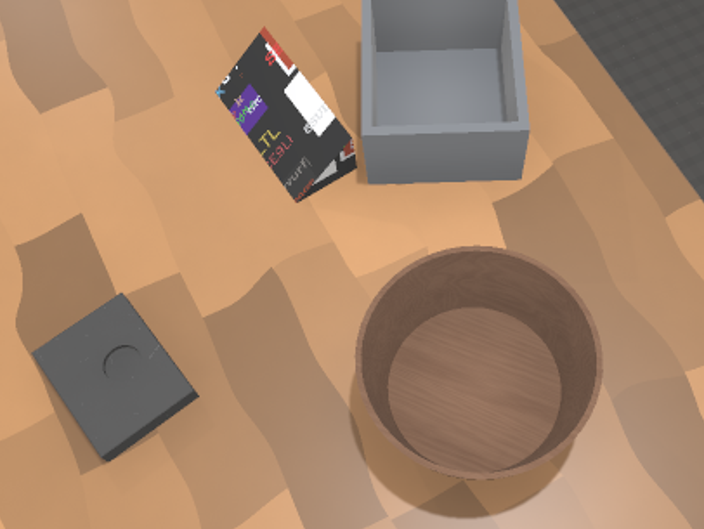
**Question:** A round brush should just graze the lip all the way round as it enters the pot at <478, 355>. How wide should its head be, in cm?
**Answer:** 10.9 centimeters

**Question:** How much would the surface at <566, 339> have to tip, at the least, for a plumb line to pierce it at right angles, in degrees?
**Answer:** 78 degrees

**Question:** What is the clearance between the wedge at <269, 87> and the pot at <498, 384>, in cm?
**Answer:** 9.9 centimeters

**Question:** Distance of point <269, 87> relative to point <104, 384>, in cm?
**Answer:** 19.6 centimeters

